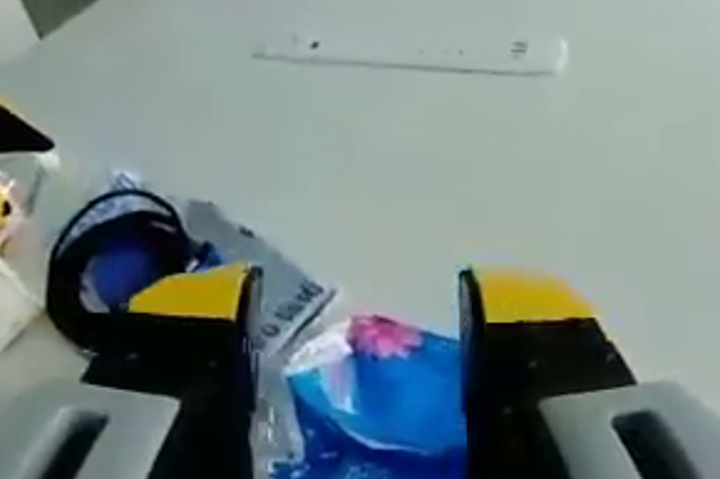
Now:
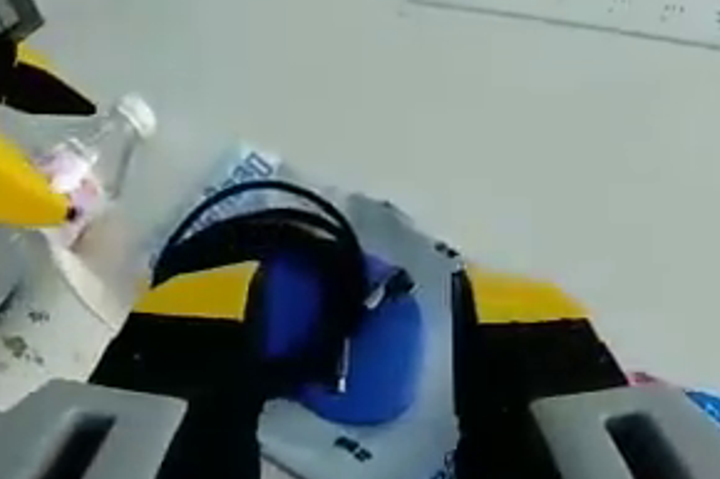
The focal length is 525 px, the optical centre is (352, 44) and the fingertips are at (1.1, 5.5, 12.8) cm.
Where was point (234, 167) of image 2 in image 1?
[109, 185]
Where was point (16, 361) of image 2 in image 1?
out of view
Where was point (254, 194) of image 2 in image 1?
[120, 201]
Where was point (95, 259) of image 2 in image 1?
[15, 260]
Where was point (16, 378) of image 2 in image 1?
out of view
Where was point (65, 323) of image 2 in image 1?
out of view
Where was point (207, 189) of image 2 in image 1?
[88, 201]
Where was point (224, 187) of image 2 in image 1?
[97, 196]
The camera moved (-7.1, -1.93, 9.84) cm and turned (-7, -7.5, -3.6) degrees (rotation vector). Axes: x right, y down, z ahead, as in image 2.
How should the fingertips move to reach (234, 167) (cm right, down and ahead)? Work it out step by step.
Match in image 1: (109, 185)
Lens distortion: too large to triangulate
Estimated depth ≈ 27.8 cm
Right of the camera ≈ -6.5 cm
Down from the camera ≈ 6.7 cm
Offset = (right, down, depth) - fingertips = (-6.5, 6.7, 27.8) - (1.1, 5.5, 12.8) = (-7.6, 1.2, 15.0) cm
Would closing now pinch that exact spot? no
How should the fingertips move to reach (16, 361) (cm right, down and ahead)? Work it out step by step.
Match in image 1: out of view, so can't triangulate
Estimated depth ≈ 16.5 cm
Right of the camera ≈ -14.9 cm
Down from the camera ≈ 14.0 cm
Offset = (right, down, depth) - fingertips = (-14.9, 14.0, 16.5) - (1.1, 5.5, 12.8) = (-16.0, 8.5, 3.7) cm
Would closing now pinch that exact spot? no
